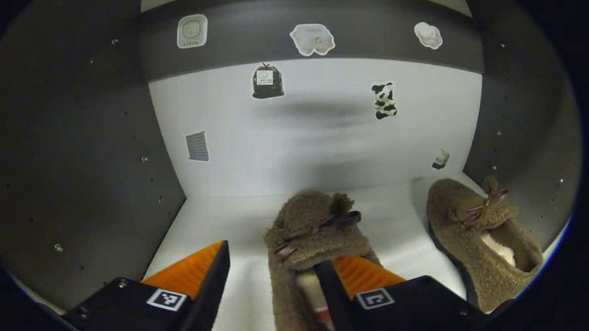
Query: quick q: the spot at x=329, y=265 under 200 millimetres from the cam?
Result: Yes
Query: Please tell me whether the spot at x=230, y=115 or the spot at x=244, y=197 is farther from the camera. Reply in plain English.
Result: Probably the spot at x=244, y=197.
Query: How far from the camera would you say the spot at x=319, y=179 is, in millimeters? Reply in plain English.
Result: Estimated at 283 millimetres.
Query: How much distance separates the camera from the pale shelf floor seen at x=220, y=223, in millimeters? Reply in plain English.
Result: 244 millimetres from the camera.
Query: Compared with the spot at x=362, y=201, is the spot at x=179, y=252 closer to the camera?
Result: Yes
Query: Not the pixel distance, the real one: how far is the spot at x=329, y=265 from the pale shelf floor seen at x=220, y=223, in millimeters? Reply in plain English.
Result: I get 176 millimetres.
